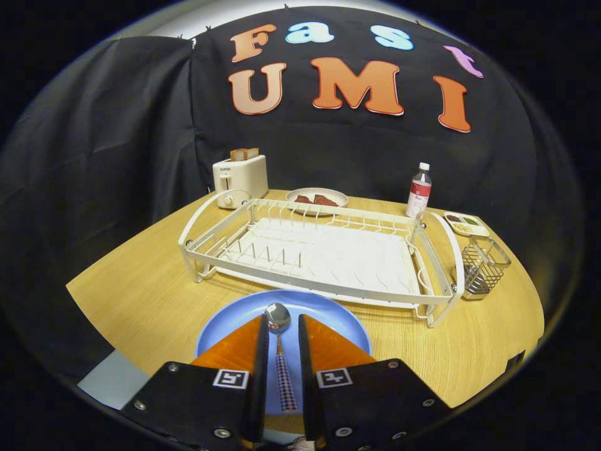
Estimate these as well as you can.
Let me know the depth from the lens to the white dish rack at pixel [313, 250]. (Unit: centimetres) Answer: 39 cm
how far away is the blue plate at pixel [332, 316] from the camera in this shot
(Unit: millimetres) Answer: 217 mm
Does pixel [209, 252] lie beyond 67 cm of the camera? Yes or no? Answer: no
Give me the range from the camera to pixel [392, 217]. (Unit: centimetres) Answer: 40 cm
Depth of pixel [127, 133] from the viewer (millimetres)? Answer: 511 mm
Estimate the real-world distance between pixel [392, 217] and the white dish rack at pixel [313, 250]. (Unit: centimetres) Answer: 18 cm
